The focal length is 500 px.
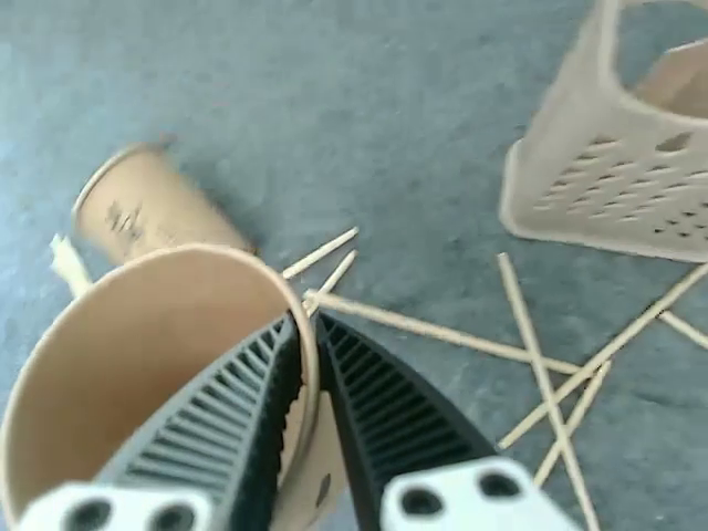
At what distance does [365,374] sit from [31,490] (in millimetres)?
89

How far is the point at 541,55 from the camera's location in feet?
1.141

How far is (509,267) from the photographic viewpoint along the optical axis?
1.012 feet

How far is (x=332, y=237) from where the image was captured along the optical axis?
32.5cm

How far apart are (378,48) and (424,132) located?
0.072 m

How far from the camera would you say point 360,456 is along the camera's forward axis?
0.288 feet

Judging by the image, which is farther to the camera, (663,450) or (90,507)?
(663,450)

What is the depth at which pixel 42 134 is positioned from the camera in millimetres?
365

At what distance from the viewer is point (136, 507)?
0.233 feet

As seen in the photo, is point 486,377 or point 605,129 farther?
point 486,377

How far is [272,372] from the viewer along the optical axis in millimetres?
109

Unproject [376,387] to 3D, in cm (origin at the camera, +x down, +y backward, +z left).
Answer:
(2.6, -10.5, -0.7)

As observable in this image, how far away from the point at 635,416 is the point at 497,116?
0.676ft

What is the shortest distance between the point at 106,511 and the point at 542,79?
359 mm

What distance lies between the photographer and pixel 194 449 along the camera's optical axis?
8.8 centimetres

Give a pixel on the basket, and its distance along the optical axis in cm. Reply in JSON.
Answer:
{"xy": [620, 166], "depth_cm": 21.5}

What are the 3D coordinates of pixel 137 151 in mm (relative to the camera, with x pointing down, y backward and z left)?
(-64, -288, 118)

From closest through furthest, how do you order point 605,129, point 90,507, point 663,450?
point 90,507
point 605,129
point 663,450

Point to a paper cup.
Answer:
[133, 354]
